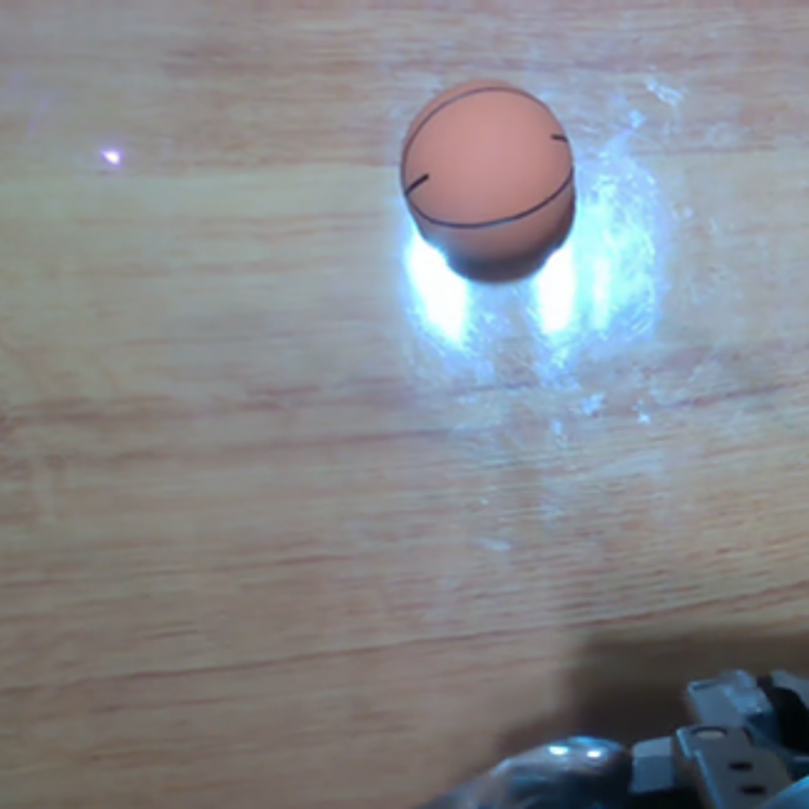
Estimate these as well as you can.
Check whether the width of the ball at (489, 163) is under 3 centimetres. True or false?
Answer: False
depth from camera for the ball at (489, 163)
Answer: 36.7 centimetres
